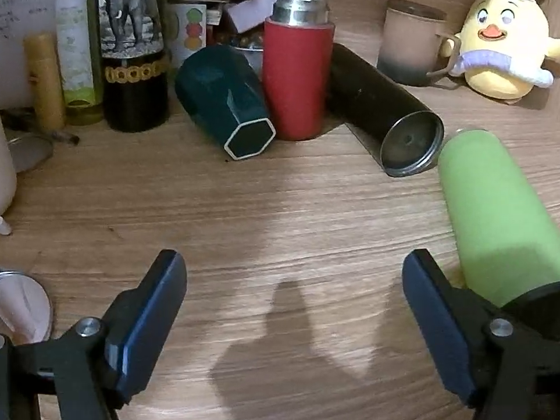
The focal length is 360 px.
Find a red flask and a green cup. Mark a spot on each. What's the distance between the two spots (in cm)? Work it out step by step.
Red flask: pixel (296, 34), depth ≈ 27.0 cm
Green cup: pixel (219, 89), depth ≈ 27.8 cm
Difference in the image plane ≈ 7.5 cm
Depth difference = 27.8 − 27.0 = 0.8 cm
Total distance = √(difference in the image plane² + depth difference²) = √(7.5² + 0.8²) = 7.5 cm
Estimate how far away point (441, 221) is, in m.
0.254
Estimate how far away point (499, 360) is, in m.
0.062
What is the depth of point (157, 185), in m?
0.259
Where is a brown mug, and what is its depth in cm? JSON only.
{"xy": [416, 47], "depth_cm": 45.1}
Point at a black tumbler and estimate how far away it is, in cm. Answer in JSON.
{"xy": [397, 129], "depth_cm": 26.5}
